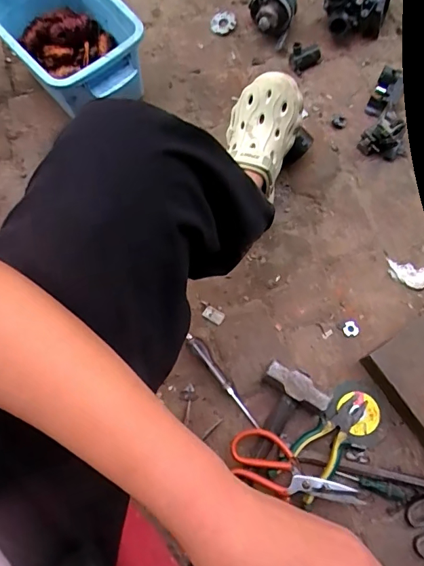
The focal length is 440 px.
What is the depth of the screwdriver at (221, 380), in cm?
72.8
